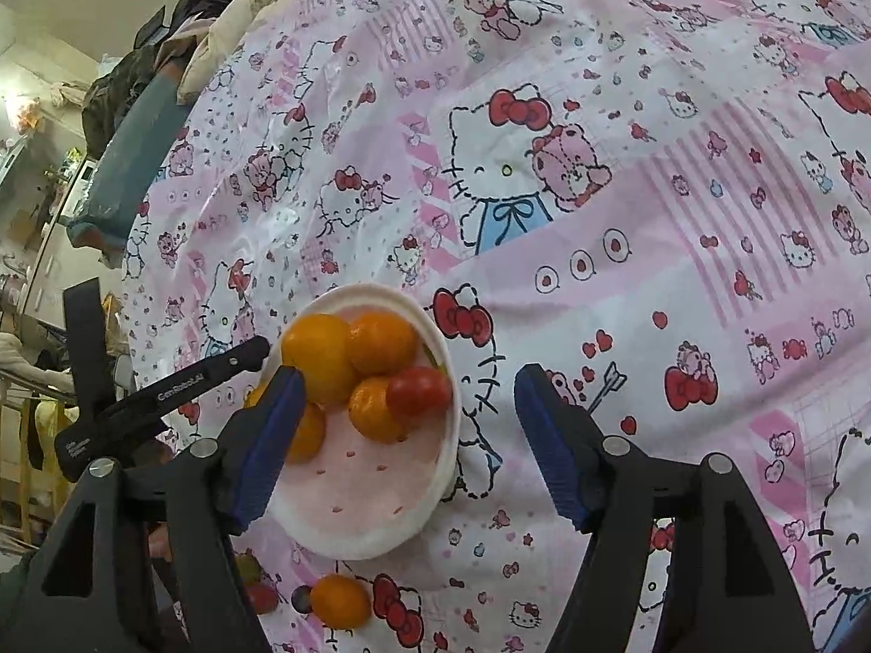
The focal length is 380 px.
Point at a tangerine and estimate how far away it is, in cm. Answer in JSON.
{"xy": [312, 344], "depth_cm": 24.9}
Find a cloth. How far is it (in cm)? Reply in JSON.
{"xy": [616, 119], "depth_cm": 19.0}
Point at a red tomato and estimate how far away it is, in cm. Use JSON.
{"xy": [419, 389], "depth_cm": 19.5}
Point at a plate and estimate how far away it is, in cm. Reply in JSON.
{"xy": [364, 495], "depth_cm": 23.3}
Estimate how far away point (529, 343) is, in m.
0.20
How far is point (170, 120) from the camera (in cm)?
62.6
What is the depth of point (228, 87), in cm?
55.3
